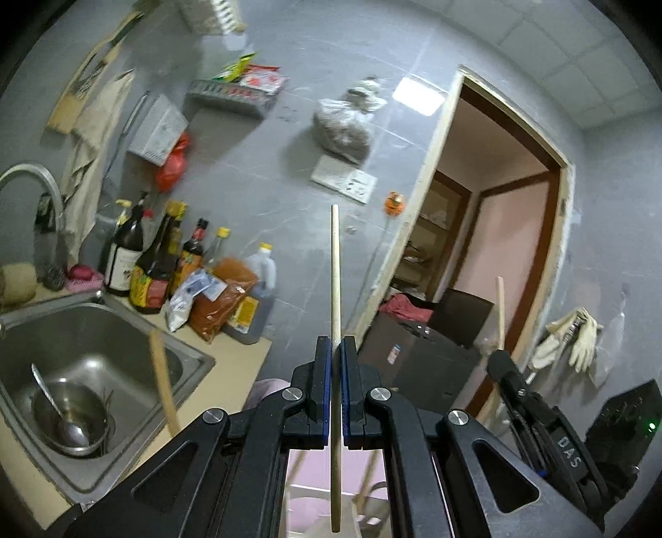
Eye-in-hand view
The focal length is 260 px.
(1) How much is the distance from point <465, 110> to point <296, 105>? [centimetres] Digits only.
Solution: 139.3
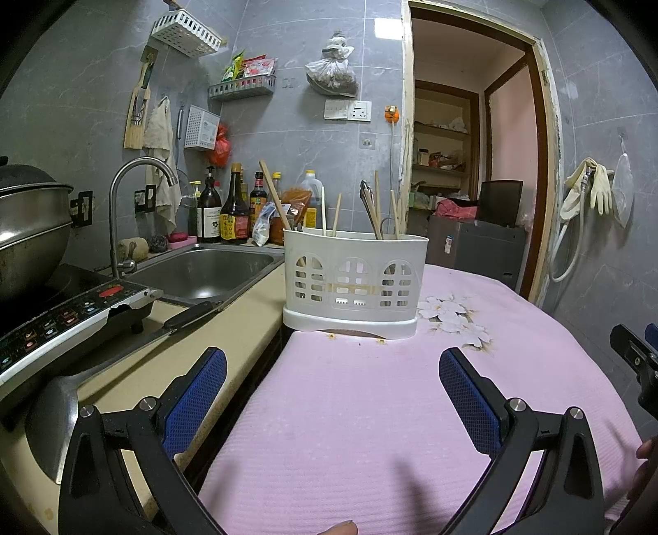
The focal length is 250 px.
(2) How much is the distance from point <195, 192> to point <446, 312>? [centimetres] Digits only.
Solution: 86.1
